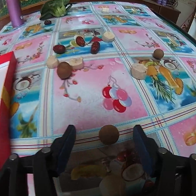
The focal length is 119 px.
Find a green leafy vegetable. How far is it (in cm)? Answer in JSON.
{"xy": [56, 8], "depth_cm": 32.8}
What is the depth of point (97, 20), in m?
0.34
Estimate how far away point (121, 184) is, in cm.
9.9
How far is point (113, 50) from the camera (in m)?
0.23
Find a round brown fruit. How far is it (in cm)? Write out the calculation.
Position in the image: (109, 134)
Edges: (99, 139), (118, 130)
Size in the image = sqrt((118 - 99)^2 + (139 - 130)^2) = 21 px
True size: about 2.1 cm
Depth = focal length * true size / size in the image = 119 * 2.1 / 21 = 11.9 cm
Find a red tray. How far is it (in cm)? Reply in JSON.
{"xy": [6, 90], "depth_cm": 13.7}
